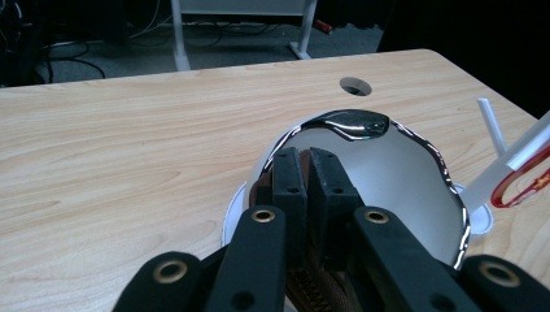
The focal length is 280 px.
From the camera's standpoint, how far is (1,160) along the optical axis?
251 millimetres

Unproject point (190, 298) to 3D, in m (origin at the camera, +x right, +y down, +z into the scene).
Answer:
(-0.015, 0.026, 0.051)

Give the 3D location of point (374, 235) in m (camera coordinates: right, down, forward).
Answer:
(0.022, 0.018, 0.063)

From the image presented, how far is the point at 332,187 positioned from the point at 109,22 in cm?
161.1

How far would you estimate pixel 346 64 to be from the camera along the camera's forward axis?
0.469 meters

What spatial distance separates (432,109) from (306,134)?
1.075ft

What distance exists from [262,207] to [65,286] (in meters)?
0.197

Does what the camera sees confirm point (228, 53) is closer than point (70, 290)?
No

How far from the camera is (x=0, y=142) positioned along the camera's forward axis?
264 millimetres

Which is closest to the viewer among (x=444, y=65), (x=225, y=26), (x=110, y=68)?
(x=444, y=65)

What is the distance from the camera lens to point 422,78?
1.556ft

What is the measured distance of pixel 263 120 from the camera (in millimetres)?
341

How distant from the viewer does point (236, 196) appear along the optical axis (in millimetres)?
246

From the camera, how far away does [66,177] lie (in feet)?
0.817

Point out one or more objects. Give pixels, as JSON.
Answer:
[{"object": "brown material", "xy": [311, 290]}]

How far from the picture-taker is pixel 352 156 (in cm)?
22.1

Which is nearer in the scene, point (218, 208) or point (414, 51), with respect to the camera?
point (218, 208)

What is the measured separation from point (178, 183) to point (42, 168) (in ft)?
0.397
